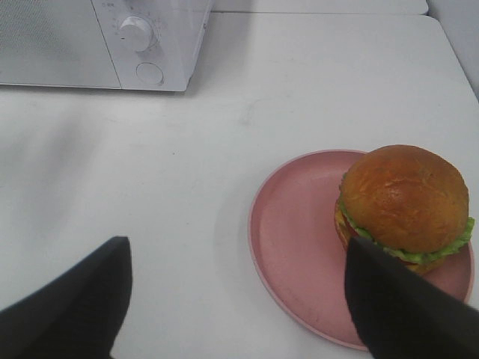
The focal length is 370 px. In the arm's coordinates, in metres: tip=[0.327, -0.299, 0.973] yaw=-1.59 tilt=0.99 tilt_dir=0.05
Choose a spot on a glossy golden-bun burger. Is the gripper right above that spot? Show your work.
Glossy golden-bun burger: pixel (404, 206)
Going straight down, the gripper lands: below the picture
Gap right in the picture ≈ 0.121 m
Gap up in the picture ≈ 0.104 m
Picture right, in the arm's axes = (cos(yaw), sin(yaw)) = (cos(-1.59), sin(-1.59)) = (-0.019, -1.000)
Picture up, in the arm's axes = (-sin(yaw), cos(yaw)) = (1.000, -0.019)
Move = gap right × picture right + gap up × picture up = 0.121 × (-0.019, -1.000) + 0.104 × (1.000, -0.019) = (0.102, -0.123) m
Target = tip + move = (0.327, -0.299) + (0.102, -0.123) = (0.429, -0.422) m
Length of the move = √(0.102² + (-0.123)²) = 0.160 m
Lined up (within 0.02 m)? 0.160 ≥ 0.02, so no
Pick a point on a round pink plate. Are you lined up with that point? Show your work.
Round pink plate: pixel (292, 247)
Going straight down, the gripper lands: below the picture
Gap right in the picture ≈ 0.036 m
Gap up in the picture ≈ 0.106 m
Picture right, in the arm's axes = (cos(yaw), sin(yaw)) = (cos(-1.59), sin(-1.59)) = (-0.019, -1.000)
Picture up, in the arm's axes = (-sin(yaw), cos(yaw)) = (1.000, -0.019)
Move = gap right × picture right + gap up × picture up = 0.036 × (-0.019, -1.000) + 0.106 × (1.000, -0.019) = (0.105, -0.038) m
Target = tip + move = (0.327, -0.299) + (0.105, -0.038) = (0.432, -0.337) m
Length of the move = √(0.105² + (-0.038)²) = 0.112 m
Lined up (within 0.02 m)? 0.112 ≥ 0.02, so no
